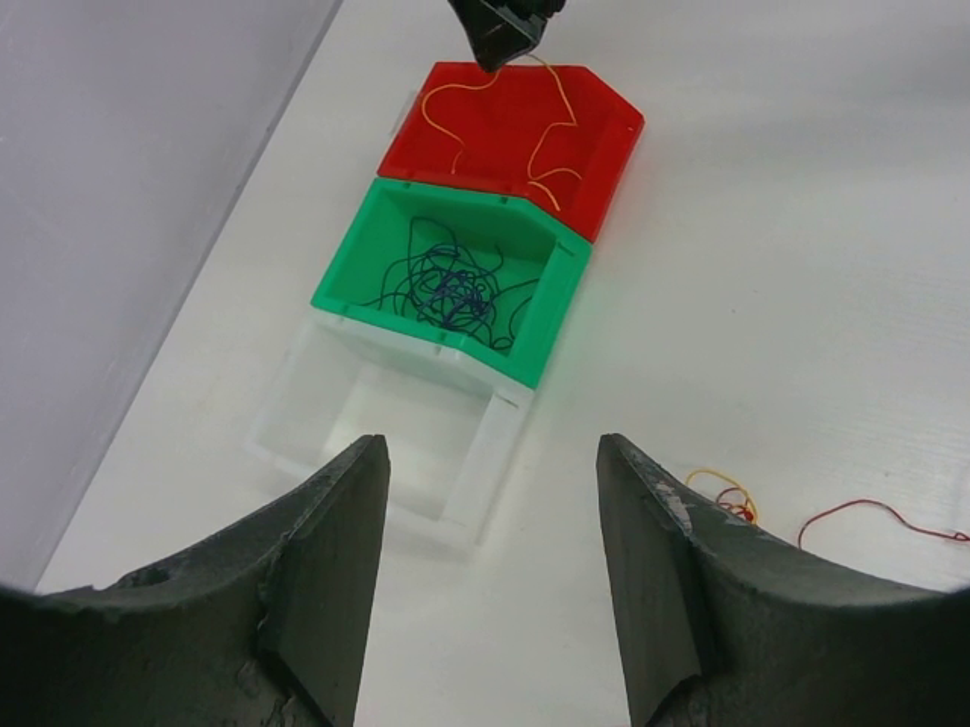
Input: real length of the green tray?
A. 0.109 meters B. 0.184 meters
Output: B.
